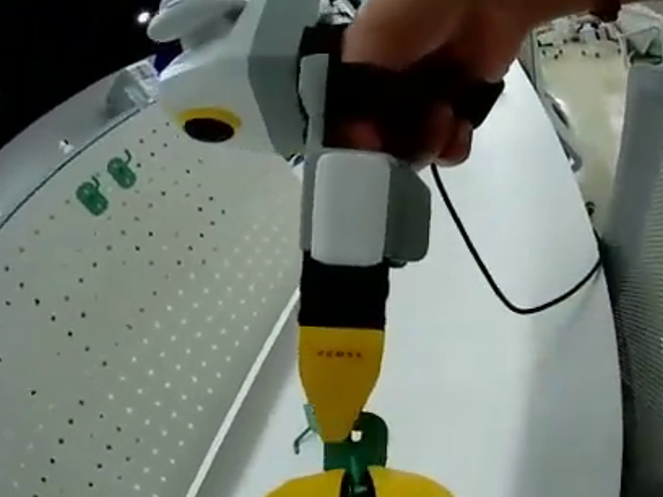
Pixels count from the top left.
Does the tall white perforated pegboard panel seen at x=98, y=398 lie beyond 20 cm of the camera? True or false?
true
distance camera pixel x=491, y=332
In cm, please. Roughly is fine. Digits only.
27
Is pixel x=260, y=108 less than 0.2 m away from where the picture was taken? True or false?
true
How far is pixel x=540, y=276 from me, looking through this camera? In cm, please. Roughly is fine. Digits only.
28
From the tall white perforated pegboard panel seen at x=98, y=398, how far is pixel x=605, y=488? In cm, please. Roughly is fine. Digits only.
45
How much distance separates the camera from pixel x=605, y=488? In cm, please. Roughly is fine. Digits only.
12
